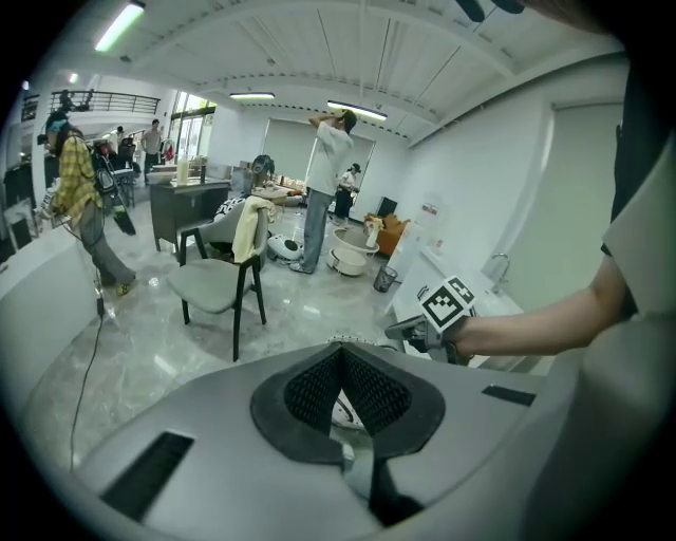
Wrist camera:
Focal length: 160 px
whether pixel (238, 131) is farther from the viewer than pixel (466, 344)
Yes
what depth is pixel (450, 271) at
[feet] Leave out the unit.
3.0
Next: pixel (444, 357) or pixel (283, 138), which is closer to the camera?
pixel (444, 357)
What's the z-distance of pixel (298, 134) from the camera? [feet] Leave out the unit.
14.1
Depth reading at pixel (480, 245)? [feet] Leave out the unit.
4.0
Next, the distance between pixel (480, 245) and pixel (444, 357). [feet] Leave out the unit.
5.0
